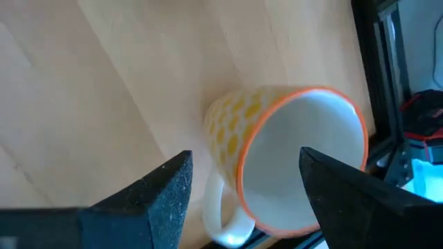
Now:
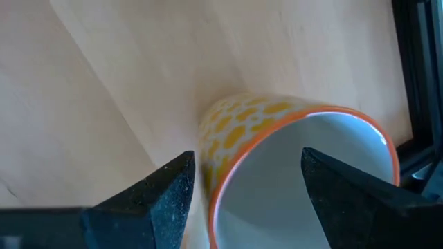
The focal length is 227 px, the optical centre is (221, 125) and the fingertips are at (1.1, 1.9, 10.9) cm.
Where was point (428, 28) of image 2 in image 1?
[382, 42]
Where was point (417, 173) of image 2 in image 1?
[380, 161]
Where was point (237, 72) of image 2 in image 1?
[235, 73]
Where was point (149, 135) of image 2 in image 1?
[161, 130]
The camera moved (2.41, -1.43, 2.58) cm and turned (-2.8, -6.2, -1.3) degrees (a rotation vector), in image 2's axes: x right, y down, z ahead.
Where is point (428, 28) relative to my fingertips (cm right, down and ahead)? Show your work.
Match in image 1: (382, 42)
Lens distortion: small
Without the rotation = (382, 42) rotated by (2.8, 6.2, 1.3) degrees = (428, 25)
Shift in y = 25 − 28 = -3 px, too small to triangulate
Depth ≈ 18.6 cm
Right of the camera ≈ 17.2 cm
Down from the camera ≈ -8.0 cm
From the fingertips = (right, down, depth) − fingertips = (17.2, -8.0, 18.6) − (1.1, 1.9, 10.9) = (16.1, -9.9, 7.7) cm
Is that point where the fingertips would close? no
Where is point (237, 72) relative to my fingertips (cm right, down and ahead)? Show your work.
Match in image 1: (235, 73)
Lens distortion: small
Without the rotation = (235, 73) rotated by (2.8, 6.2, 1.3) degrees = (262, 61)
Shift in x = 262 − 237 = 25 px
Pixels from centre = 262 − 221 = 41 px
Depth = (focal length × move right − pixels from centre × move ahead) / shift = (227 × 2.41 − 41 × 2.58) / 25 = (547.07 − 105.78) / 25 = 441.29 / 25 = 17.7 cm
Right of the camera = (x − centre x) × depth / focal length = (237 − 221) × 17.7 / 227 = 1.2 cm
Down from the camera = (y − centre y) × depth / focal length = (72 − 125) × 17.7 / 227 = -4.1 cm
From the fingertips = (right, down, depth) − fingertips = (1.2, -4.1, 17.7) − (1.1, 1.9, 10.9) = (0.1, -6.0, 6.8) cm
Is that point where the fingertips would close? no
